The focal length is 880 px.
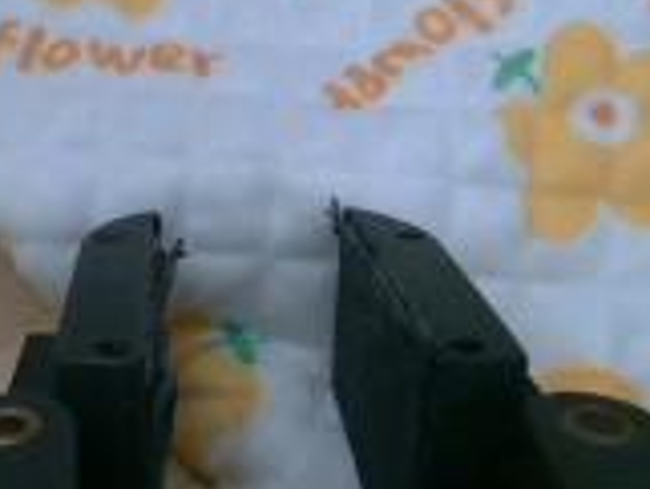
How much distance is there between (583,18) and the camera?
11.1 cm

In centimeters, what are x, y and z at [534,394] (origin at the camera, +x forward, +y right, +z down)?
(7.7, 1.7, 1.2)

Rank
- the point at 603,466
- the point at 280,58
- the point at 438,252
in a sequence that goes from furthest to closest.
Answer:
the point at 280,58 → the point at 438,252 → the point at 603,466

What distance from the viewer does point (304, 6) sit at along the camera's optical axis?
0.12 meters

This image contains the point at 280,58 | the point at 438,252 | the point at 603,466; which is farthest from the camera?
the point at 280,58

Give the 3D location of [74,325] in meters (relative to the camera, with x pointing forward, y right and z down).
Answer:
(0.074, -0.022, 0.007)

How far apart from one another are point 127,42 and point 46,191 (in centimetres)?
2.5

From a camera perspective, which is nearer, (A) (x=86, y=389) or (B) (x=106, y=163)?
(A) (x=86, y=389)

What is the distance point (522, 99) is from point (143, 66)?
4.6cm

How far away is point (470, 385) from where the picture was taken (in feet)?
0.24

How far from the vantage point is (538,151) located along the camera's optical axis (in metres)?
0.10

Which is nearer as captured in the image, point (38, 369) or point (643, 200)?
point (38, 369)

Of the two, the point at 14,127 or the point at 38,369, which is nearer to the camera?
the point at 38,369

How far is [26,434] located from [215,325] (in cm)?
3.7

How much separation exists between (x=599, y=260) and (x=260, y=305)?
37 mm

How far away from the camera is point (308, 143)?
0.340 ft

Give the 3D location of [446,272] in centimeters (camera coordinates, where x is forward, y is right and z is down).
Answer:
(8.6, 1.1, 0.3)

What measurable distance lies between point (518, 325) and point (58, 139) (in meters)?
0.06

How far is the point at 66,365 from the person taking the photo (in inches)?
2.71

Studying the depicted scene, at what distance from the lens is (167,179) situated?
0.327ft

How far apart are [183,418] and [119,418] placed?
24 mm

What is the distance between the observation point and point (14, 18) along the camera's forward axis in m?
0.11

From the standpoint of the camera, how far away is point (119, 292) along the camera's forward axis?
7.9 centimetres
